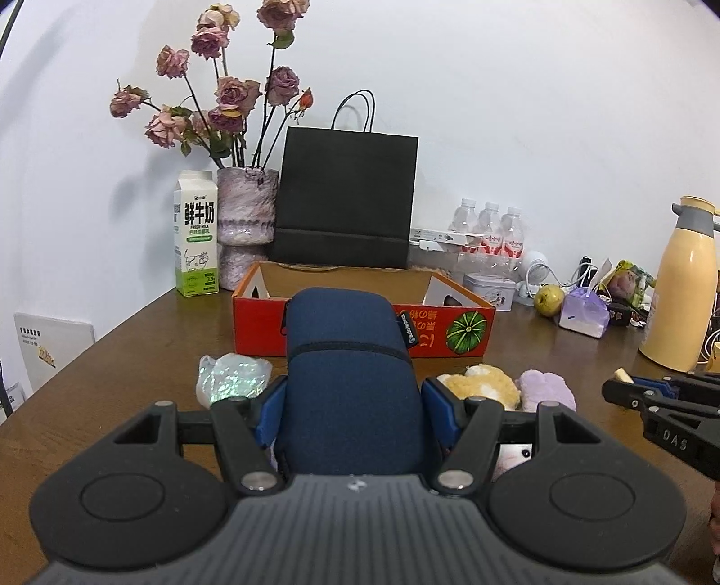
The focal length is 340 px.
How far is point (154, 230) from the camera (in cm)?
69.8
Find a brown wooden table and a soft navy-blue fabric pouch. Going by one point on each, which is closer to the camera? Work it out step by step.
Brown wooden table: pixel (134, 346), depth ~ 36.4 cm
Soft navy-blue fabric pouch: pixel (345, 359), depth ~ 14.3 cm
Compare the depths: 14.3 < 36.4
Answer: soft navy-blue fabric pouch
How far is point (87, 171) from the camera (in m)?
0.627
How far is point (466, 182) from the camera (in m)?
0.737
